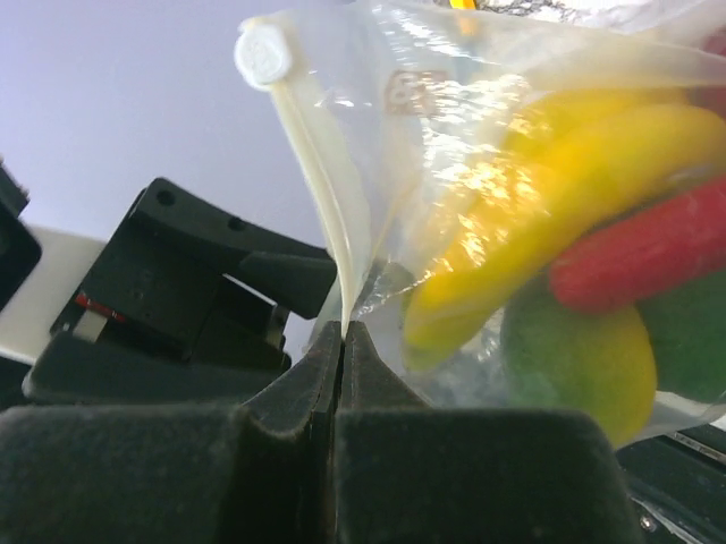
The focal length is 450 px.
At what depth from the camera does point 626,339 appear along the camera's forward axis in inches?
6.42

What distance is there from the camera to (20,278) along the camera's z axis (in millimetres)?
172

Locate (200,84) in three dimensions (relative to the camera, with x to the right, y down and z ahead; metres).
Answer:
(-0.237, -0.272, 0.631)

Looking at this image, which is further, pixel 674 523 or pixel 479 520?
pixel 674 523

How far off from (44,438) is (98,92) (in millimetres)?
707

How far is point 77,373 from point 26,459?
141 mm

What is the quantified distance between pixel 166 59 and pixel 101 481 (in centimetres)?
71.3

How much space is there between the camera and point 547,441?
32 mm

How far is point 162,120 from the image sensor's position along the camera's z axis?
0.623 metres

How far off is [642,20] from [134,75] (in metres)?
0.606

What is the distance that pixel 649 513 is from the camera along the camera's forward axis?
0.341 meters

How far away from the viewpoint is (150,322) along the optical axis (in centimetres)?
18.4

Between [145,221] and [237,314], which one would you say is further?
[237,314]

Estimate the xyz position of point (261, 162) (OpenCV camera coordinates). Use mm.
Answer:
(-157, -168, 667)

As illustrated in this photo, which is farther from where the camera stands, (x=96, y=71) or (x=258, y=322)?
(x=96, y=71)

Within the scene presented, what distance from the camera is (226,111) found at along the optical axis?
0.645m

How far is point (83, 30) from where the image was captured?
0.584 m

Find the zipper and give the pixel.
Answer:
(313, 176)
